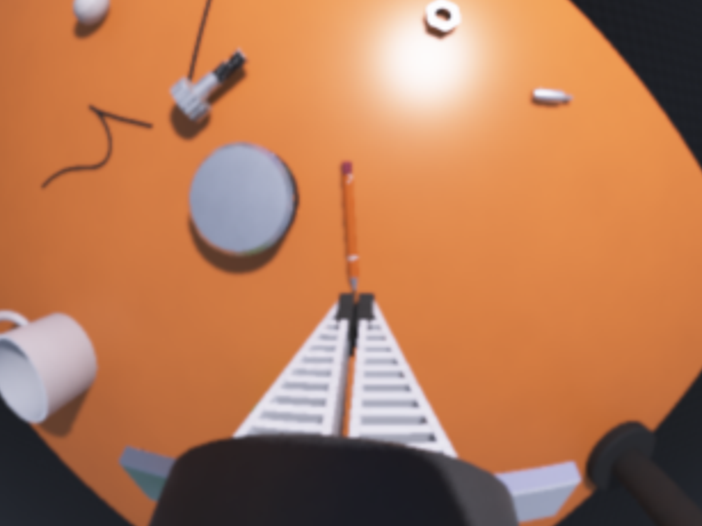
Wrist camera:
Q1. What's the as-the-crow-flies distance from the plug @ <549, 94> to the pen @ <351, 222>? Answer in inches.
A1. 7.9

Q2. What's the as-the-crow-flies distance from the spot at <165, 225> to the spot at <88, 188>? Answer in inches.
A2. 3.9

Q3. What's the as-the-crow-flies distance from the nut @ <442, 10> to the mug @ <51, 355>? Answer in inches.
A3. 18.3

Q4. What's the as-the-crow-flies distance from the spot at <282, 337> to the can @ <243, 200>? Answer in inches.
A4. 4.8

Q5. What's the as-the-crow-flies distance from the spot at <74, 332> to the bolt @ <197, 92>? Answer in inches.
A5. 10.5

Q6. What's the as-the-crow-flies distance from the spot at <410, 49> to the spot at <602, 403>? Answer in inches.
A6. 15.6

